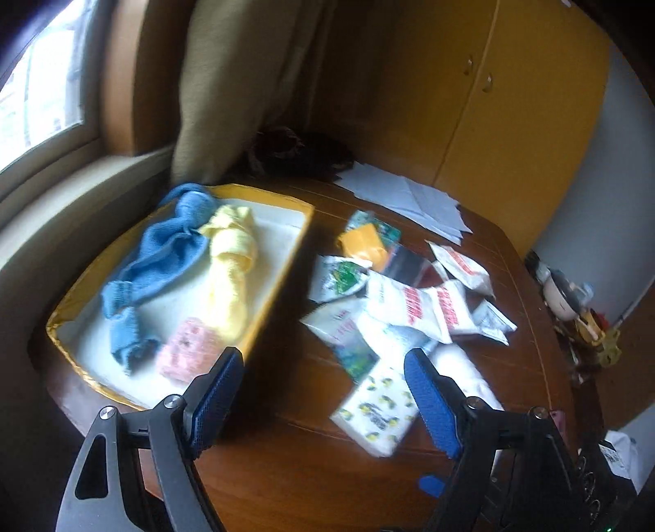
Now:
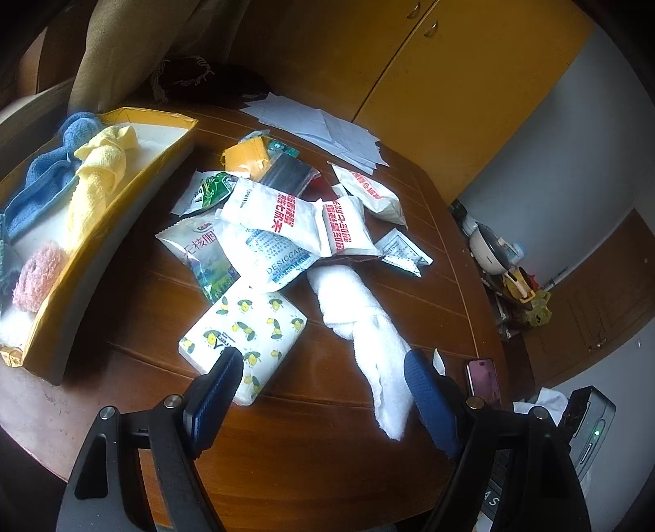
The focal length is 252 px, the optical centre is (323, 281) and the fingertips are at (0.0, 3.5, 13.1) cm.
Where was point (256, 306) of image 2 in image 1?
[395, 382]
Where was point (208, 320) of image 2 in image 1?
[362, 395]
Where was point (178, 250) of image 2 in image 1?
[324, 335]
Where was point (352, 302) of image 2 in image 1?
[462, 375]
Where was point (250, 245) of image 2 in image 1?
[387, 333]
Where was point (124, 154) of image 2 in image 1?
[253, 238]
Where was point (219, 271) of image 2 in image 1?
[360, 354]
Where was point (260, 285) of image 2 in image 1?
[398, 367]
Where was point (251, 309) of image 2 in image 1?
[392, 385]
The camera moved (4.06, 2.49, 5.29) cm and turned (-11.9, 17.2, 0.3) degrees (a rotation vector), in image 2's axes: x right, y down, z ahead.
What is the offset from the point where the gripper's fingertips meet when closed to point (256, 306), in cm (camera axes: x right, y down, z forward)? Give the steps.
In image 1: (395, 382)
Lens distortion: too large to triangulate
Estimated depth ≈ 15.5 cm
Right of the camera = (x − centre x) × depth ÷ focal length = (256 − 323) × 15.5 ÷ 252 = -4.1 cm
Down from the camera = (y − centre y) × depth ÷ focal length = (306 − 281) × 15.5 ÷ 252 = 1.5 cm
From the fingertips = (right, down, depth) − fingertips = (-4.1, 1.5, 15.5) − (0.0, 3.5, 13.1) = (-4.1, -2.0, 2.4) cm
Between the fingers? no
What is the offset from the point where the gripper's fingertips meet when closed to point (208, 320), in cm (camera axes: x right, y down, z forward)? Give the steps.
In image 1: (362, 395)
Lens distortion: too large to triangulate
Estimated depth ≈ 13.4 cm
Right of the camera ≈ -6.6 cm
Down from the camera ≈ 2.3 cm
From the fingertips = (right, down, depth) − fingertips = (-6.6, 2.3, 13.4) − (0.0, 3.5, 13.1) = (-6.6, -1.2, 0.3) cm
Between the fingers? no
